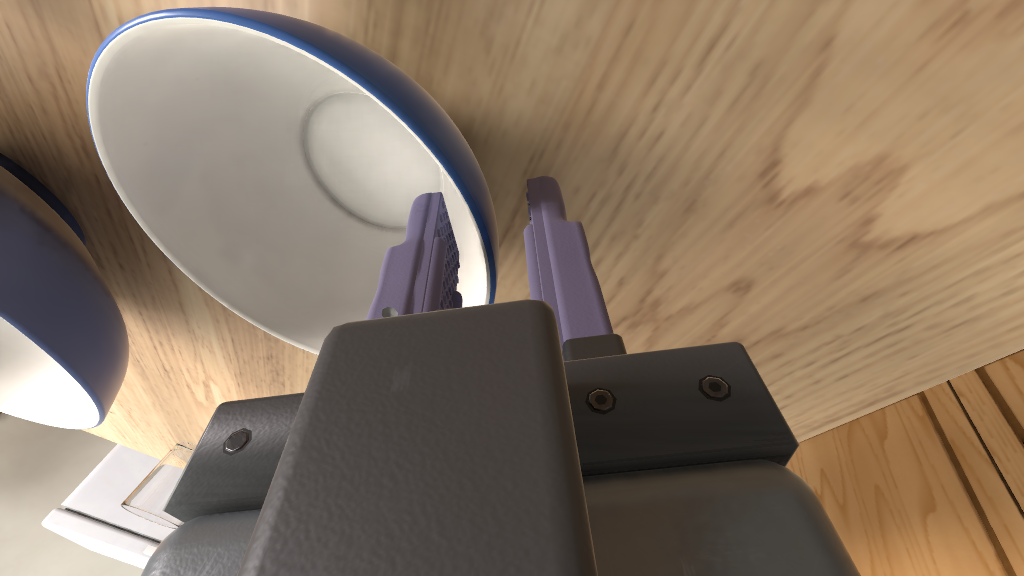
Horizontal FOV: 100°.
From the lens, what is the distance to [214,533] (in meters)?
0.061

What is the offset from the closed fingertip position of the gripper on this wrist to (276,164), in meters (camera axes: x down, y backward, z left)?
(-0.033, -0.045, 0.102)

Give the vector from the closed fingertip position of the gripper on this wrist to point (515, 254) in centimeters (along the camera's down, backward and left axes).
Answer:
(0.7, -7.2, -1.0)

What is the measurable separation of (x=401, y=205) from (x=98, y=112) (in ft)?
0.359

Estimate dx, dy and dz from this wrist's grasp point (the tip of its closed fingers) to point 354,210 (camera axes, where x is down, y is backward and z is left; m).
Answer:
(-0.015, -0.067, 0.074)

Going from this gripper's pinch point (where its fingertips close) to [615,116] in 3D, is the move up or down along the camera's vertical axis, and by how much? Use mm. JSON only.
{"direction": "up", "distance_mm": 42}

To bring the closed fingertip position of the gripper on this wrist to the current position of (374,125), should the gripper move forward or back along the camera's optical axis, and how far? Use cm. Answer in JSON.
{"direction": "forward", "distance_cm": 3.0}

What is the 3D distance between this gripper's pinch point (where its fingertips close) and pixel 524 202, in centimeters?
5.3

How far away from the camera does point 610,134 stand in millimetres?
173

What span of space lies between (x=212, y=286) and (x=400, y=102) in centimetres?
14.4

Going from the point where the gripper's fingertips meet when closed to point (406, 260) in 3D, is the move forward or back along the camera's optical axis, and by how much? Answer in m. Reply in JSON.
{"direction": "back", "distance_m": 0.037}

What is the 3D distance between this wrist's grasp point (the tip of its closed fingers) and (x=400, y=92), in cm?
5.3

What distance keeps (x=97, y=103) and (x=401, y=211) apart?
112 mm

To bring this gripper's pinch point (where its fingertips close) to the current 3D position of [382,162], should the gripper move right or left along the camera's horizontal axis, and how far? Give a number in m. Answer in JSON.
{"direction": "left", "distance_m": 0.052}

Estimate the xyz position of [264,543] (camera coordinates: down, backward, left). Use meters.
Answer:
(0.023, -0.038, 0.022)

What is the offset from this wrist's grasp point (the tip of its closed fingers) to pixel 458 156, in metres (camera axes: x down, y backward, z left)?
(-0.014, 0.029, 0.008)

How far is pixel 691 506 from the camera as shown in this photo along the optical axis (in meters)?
0.055

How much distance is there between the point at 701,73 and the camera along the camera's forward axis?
15.1 cm

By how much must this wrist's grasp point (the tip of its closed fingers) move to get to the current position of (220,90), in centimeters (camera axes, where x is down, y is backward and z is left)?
(-5.0, -0.8, 10.4)

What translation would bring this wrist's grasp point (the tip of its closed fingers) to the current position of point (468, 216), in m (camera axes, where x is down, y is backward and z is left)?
(-0.006, -0.032, 0.011)
